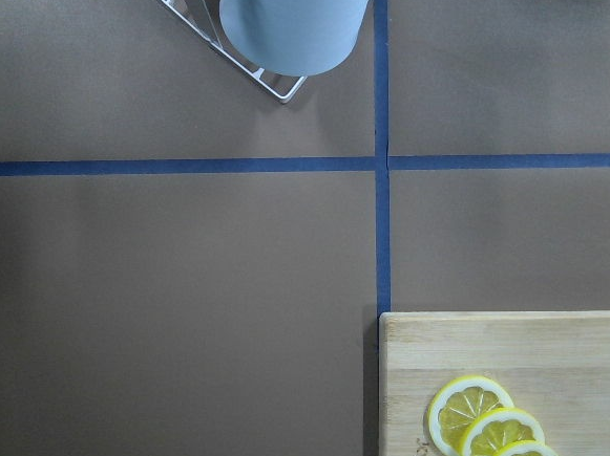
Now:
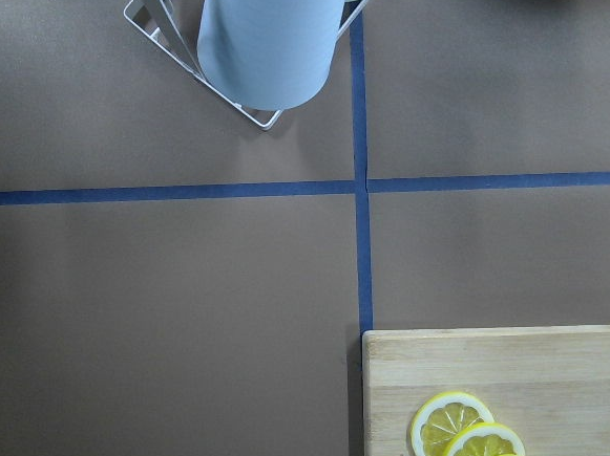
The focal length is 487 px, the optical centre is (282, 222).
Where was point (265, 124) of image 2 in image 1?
[284, 95]
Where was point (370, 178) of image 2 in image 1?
[391, 155]
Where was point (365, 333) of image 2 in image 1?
[383, 315]
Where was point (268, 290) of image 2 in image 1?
[283, 269]
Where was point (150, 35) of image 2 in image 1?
[166, 0]
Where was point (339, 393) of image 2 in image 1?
[354, 375]
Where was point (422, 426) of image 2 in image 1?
[440, 410]
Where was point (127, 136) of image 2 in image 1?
[140, 107]
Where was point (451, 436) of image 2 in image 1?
[470, 421]
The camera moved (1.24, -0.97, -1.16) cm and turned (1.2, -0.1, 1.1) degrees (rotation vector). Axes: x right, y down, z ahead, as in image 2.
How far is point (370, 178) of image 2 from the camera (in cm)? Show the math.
Same point in image 1: (391, 155)
Lens distortion: small
Corrected for the turn = (391, 155) rotated by (-1.2, 0.1, -1.1) degrees = (390, 163)
Disparity in x = 390 - 370 = 20 px
Pixels from centre = 390 - 282 = 108 px
Depth = (focal length × move right - pixels from centre × move ahead) / disparity = (487 × 1.24 - 108 × (-1.16)) / 20 = (603.88 - (-125.28)) / 20 = 729.16 / 20 = 36.5 cm
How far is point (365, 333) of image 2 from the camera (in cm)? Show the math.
Same point in image 1: (383, 315)
Lens distortion: small
Corrected for the turn = (383, 315) rotated by (-1.2, 0.1, -1.1) degrees = (386, 324)
Disparity in x = 386 - 365 = 21 px
Pixels from centre = 386 - 282 = 104 px
Depth = (focal length × move right - pixels from centre × move ahead) / disparity = (487 × 1.24 - 104 × (-1.16)) / 21 = (603.88 - (-120.64)) / 21 = 724.52 / 21 = 34.5 cm
